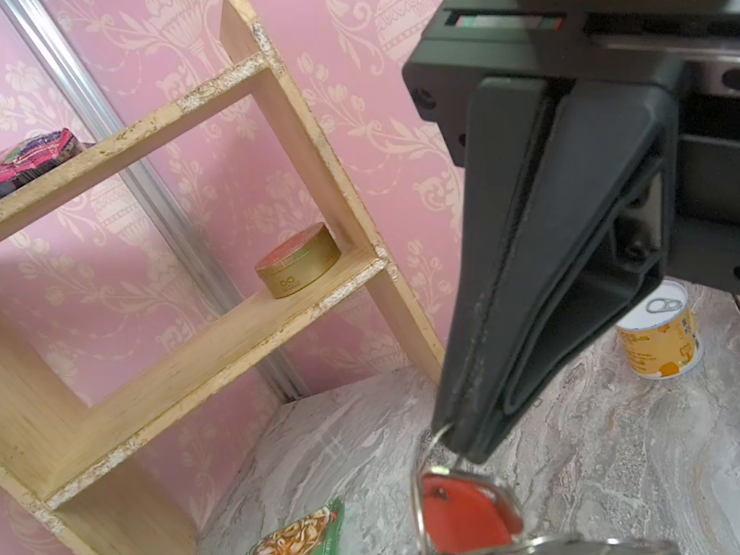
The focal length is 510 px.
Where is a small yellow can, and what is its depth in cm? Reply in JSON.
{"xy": [657, 329], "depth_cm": 48.8}
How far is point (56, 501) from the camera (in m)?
0.46
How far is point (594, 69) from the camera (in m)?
0.11
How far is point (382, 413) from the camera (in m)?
0.71
